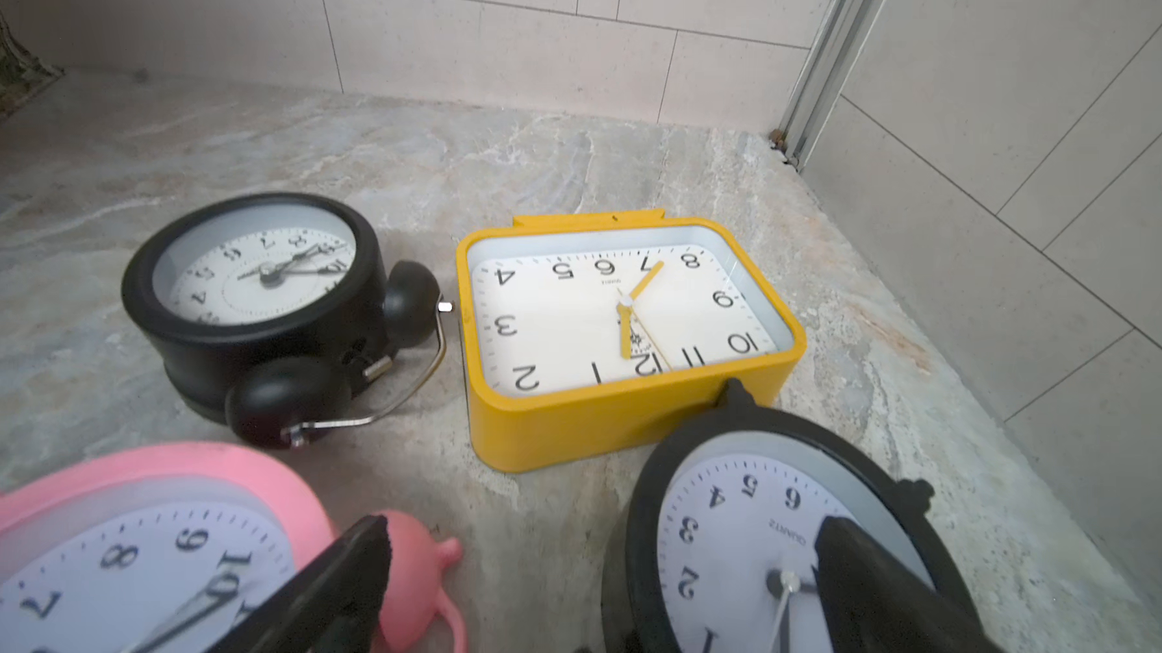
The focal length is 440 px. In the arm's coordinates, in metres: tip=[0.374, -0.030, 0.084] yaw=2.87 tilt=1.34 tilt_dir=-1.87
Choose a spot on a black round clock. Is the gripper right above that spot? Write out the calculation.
Black round clock: at (710, 559)
Spot straight below the gripper: (577, 630)
Error right in the picture ~ 0.036 m
Error up in the picture ~ 0.011 m
Picture right, in the arm's axes = (cos(yaw), sin(yaw)) = (cos(2.87), sin(2.87)) = (-0.963, 0.268)
Picture up, in the arm's axes = (-sin(yaw), cos(yaw)) = (-0.268, -0.963)
Move = error right * picture right + error up * picture up = 0.036 * (-0.963, 0.268) + 0.011 * (-0.268, -0.963) = (-0.038, -0.001) m
Goal = tip + move = (0.374, -0.030) + (-0.038, -0.001) = (0.336, -0.031) m
Distance to move = sqrt((-0.038)**2 + (-0.001)**2) = 0.038 m
Lined up (within 0.02 m)? 0.038 >= 0.02, so no
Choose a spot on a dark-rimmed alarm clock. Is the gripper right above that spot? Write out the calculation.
Dark-rimmed alarm clock: at (264, 302)
Spot straight below the gripper: (577, 630)
Error right in the picture ~ -0.125 m
Error up in the picture ~ 0.078 m
Picture right, in the arm's axes = (cos(yaw), sin(yaw)) = (cos(2.87), sin(2.87)) = (-0.963, 0.268)
Picture up, in the arm's axes = (-sin(yaw), cos(yaw)) = (-0.268, -0.963)
Move = error right * picture right + error up * picture up = -0.125 * (-0.963, 0.268) + 0.078 * (-0.268, -0.963) = (0.099, -0.109) m
Goal = tip + move = (0.374, -0.030) + (0.099, -0.109) = (0.473, -0.139) m
Distance to move = sqrt(0.099**2 + (-0.109)**2) = 0.147 m
Lined up (within 0.02 m)? 0.147 >= 0.02, so no
